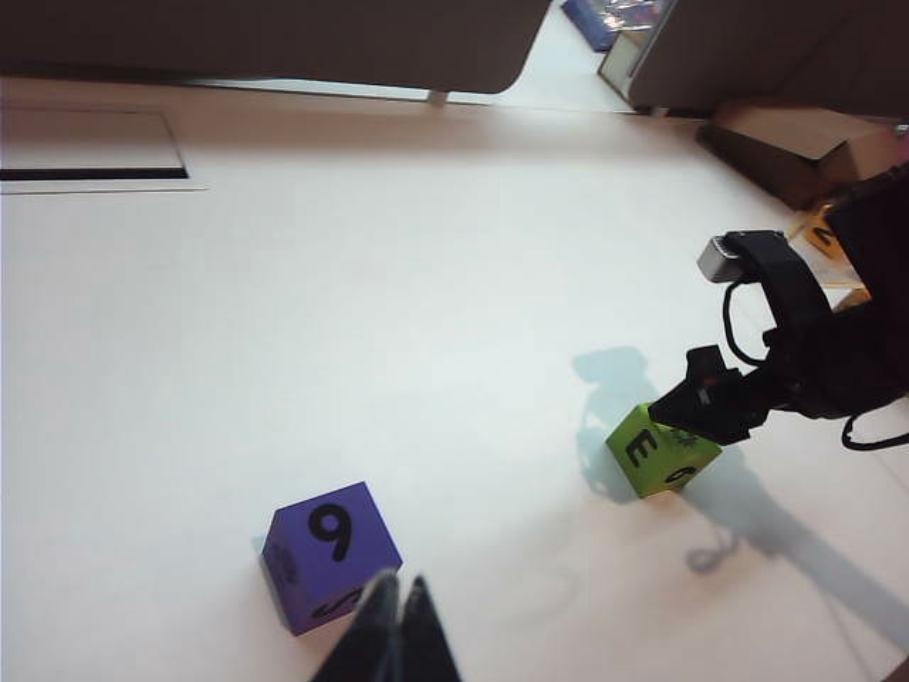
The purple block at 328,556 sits 245 mm from the gripper's fingertips.
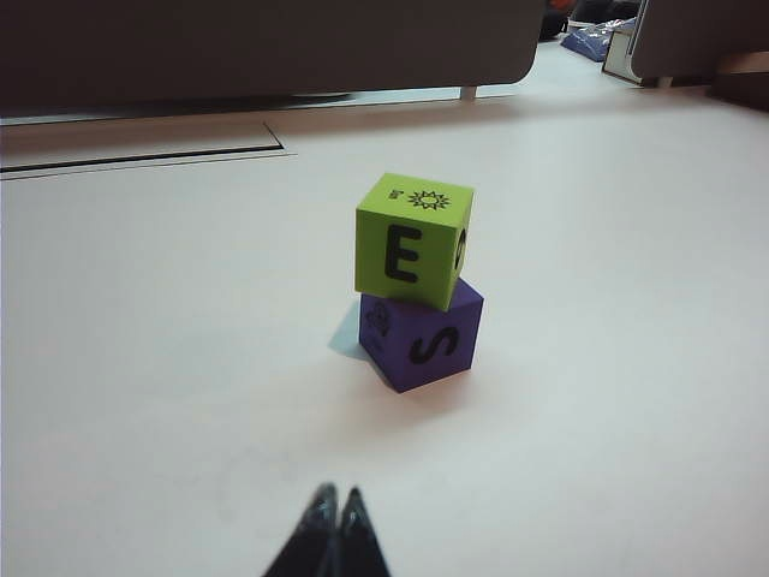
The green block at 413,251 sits 185 mm from the gripper's fingertips.
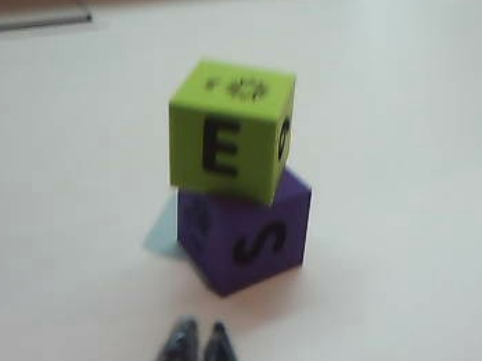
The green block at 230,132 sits 191 mm from the gripper's fingertips.
